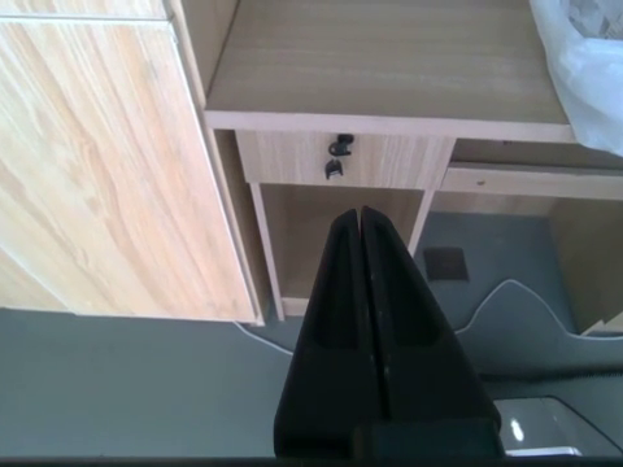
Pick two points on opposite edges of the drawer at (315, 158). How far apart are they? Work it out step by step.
Actual size ≈ 28.7 cm
Opposite edges: (242, 156), (447, 164)
Size in the image = sqrt((447 - 242)^2 + (164 - 156)^2) = 205 px
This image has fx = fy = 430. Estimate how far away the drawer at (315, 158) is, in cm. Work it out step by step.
Distance = focal length * actual size / size in the image = 430 * 28.7 / 205 = 60.2 cm
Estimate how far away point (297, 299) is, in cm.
102.8
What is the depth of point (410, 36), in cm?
60.5
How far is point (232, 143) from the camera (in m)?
0.62
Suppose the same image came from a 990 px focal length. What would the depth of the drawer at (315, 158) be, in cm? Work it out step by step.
Distance = focal length * actual size / size in the image = 990 * 28.7 / 205 = 138.6 cm
